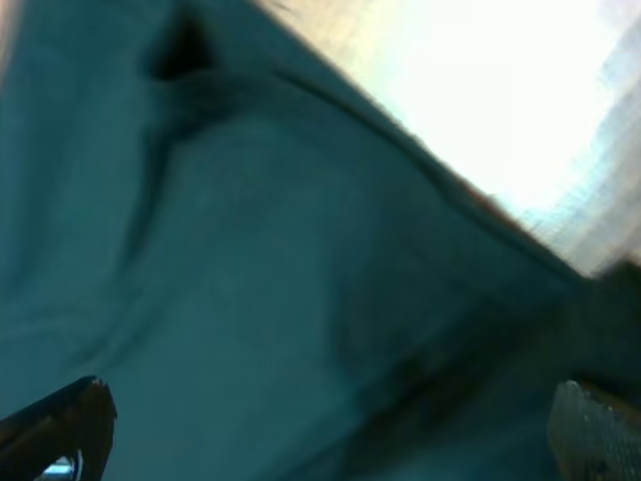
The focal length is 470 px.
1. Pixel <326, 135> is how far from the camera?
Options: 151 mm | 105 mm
151 mm
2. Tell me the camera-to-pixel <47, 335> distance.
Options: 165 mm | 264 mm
264 mm
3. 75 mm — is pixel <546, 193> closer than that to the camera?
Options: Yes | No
No
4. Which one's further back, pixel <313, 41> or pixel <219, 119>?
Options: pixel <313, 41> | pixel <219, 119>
pixel <219, 119>
